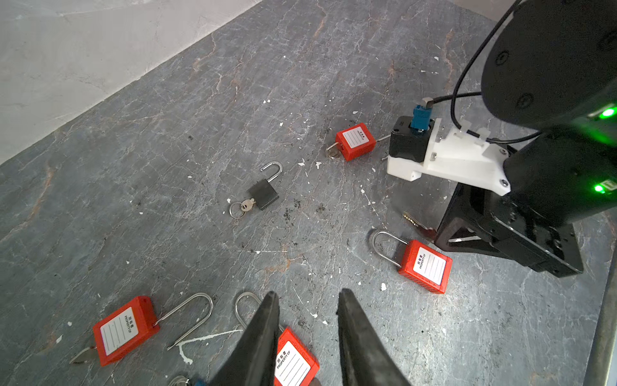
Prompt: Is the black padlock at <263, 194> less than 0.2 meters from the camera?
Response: no

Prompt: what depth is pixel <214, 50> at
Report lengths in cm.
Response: Maybe 41.7 centimeters.

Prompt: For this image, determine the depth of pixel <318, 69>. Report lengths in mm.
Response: Approximately 398 millimeters.

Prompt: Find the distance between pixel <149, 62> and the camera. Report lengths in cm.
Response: I'd estimate 39.9 centimeters.

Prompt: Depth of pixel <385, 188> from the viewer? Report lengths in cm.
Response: I'd say 30.1 centimeters.

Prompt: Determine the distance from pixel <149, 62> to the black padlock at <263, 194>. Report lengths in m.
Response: Approximately 0.342 meters.

